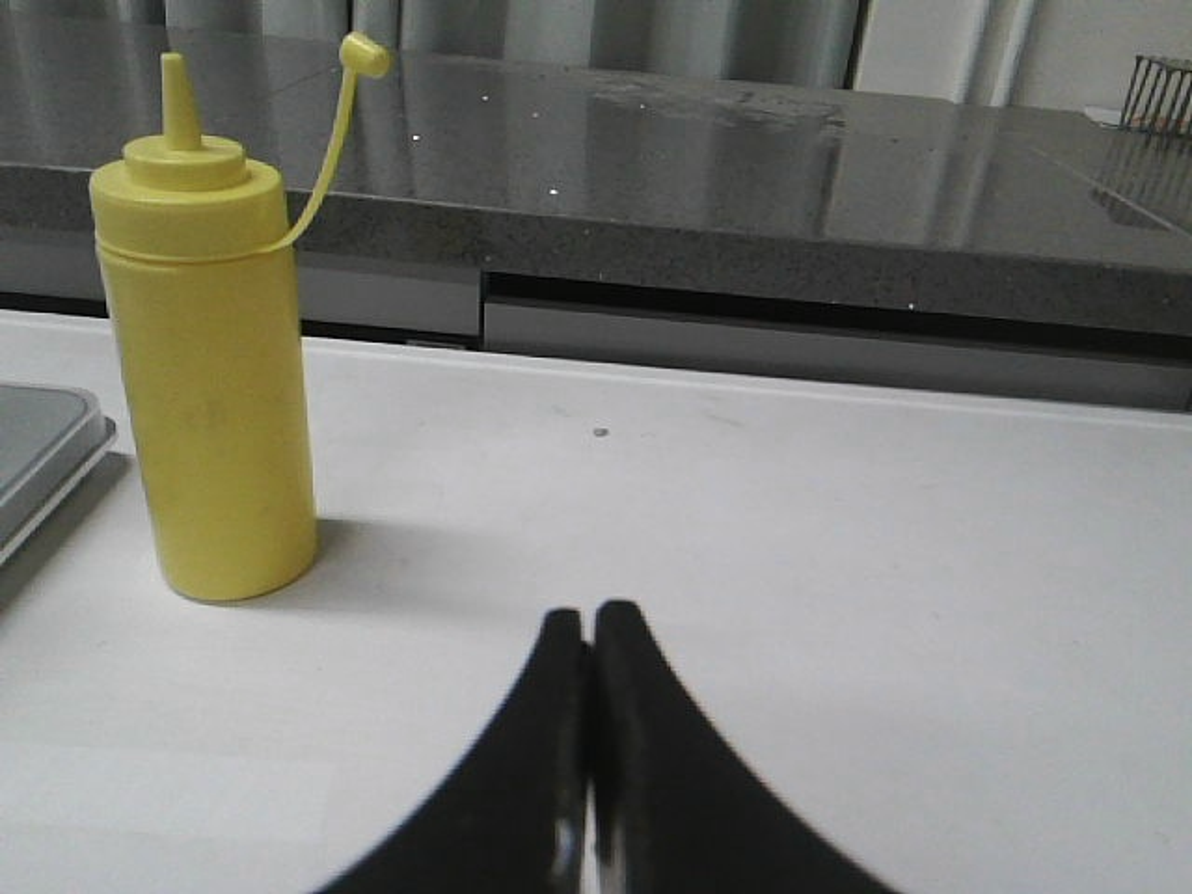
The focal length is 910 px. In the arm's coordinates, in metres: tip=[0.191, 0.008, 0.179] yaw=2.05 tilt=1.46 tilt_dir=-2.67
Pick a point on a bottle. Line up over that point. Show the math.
Bottle: at (196, 237)
Spot straight below the gripper: below the image
Gap right in the image ≈ -0.131 m
Gap up in the image ≈ 0.201 m
Image right, in the arm's axes = (cos(yaw), sin(yaw)) = (cos(2.05), sin(2.05)) = (-0.461, 0.887)
Image up, in the arm's axes = (-sin(yaw), cos(yaw)) = (-0.887, -0.461)
Move = gap right · image right + gap up · image up = -0.131 · (-0.461, 0.887) + 0.201 · (-0.887, -0.461) = (-0.118, -0.209) m
Goal = tip + move = (0.191, 0.008) + (-0.118, -0.209) = (0.073, -0.201) m
Length of the move = √((-0.118)² + (-0.209)²) = 0.240 m
Lined up to begin with (within 0.02 m)? 0.240 ≥ 0.02, so no
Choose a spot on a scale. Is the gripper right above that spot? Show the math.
Scale: at (56, 433)
Spot straight below the gripper: below the image
Gap right in the image ≈ -0.231 m
Gap up in the image ≈ 0.263 m
Image right, in the arm's axes = (cos(yaw), sin(yaw)) = (cos(2.05), sin(2.05)) = (-0.461, 0.887)
Image up, in the arm's axes = (-sin(yaw), cos(yaw)) = (-0.887, -0.461)
Move = gap right · image right + gap up · image up = -0.231 · (-0.461, 0.887) + 0.263 · (-0.887, -0.461) = (-0.127, -0.326) m
Goal = tip + move = (0.191, 0.008) + (-0.127, -0.326) = (0.064, -0.318) m
Length of the move = √((-0.127)² + (-0.326)²) = 0.350 m
Lined up (within 0.02 m)? 0.350 ≥ 0.02, so no
